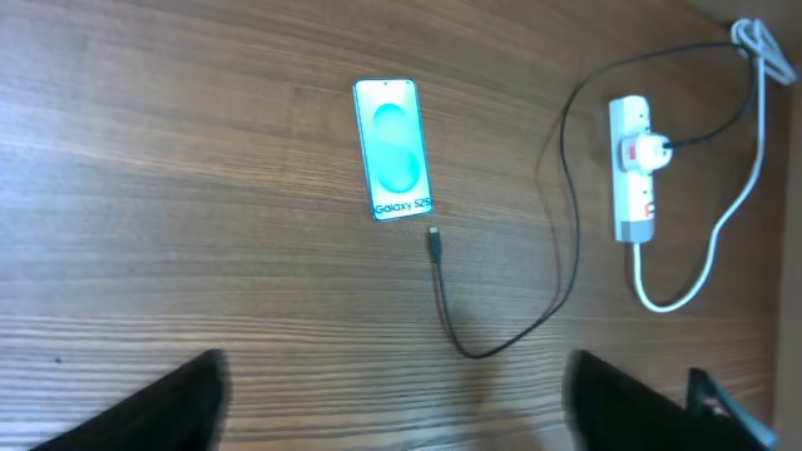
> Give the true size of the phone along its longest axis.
approximately 14.3 cm
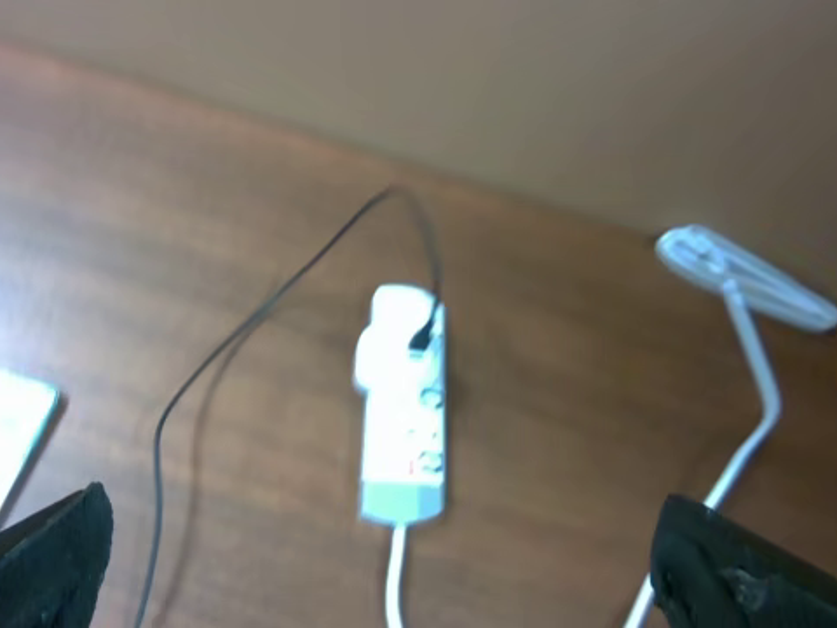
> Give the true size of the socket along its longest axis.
approximately 21.2 cm
